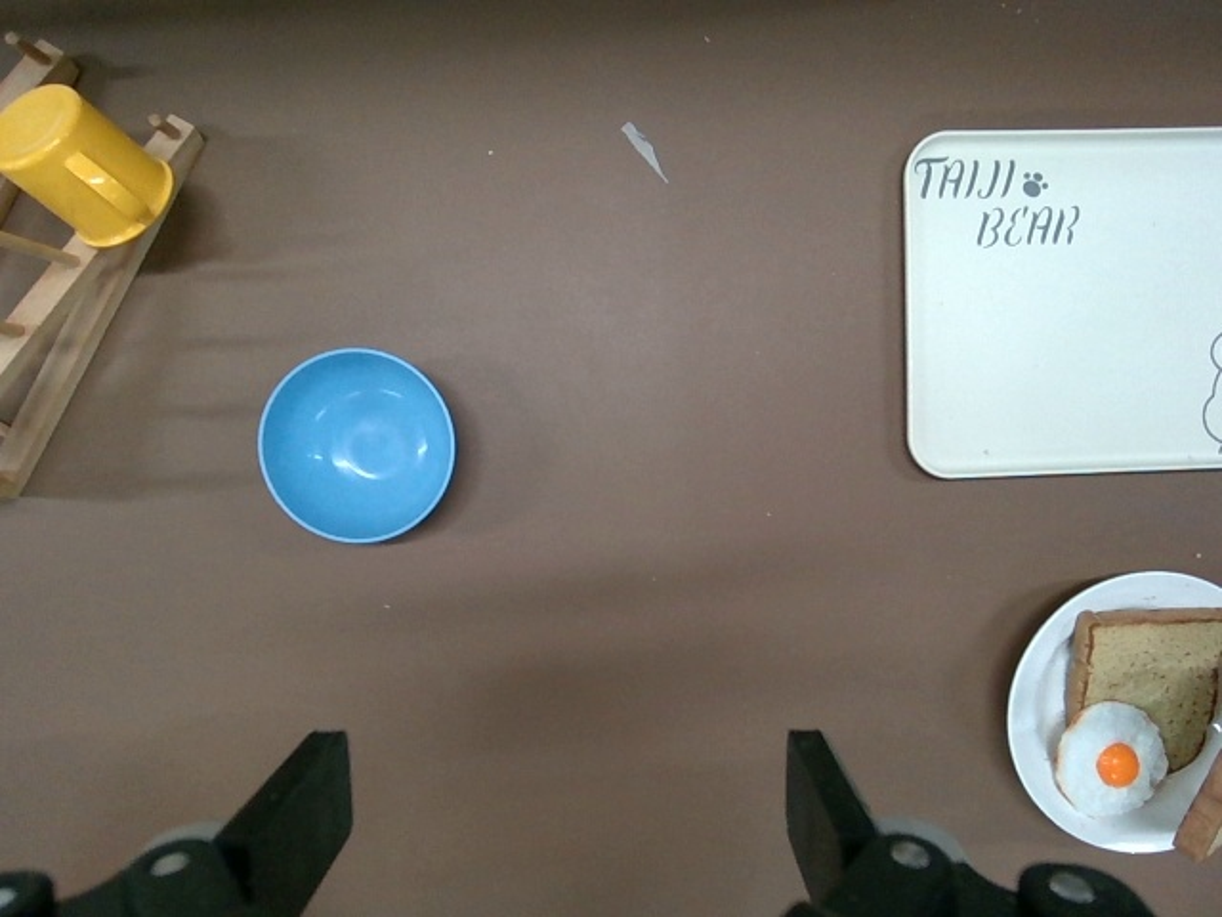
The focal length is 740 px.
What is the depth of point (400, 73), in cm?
54.4
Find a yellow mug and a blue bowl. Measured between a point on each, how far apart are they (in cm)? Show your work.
Yellow mug: pixel (83, 161), depth ≈ 44.1 cm
Blue bowl: pixel (358, 446), depth ≈ 54.6 cm
Offset across the image ≈ 21.3 cm
Depth offset = 54.6 - 44.1 = 10.5 cm
Total distance = sqrt(offset across the image^2 + depth offset^2) = sqrt(21.3^2 + 10.5^2) = 23.7 cm
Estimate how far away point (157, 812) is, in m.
0.564
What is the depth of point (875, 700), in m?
0.582
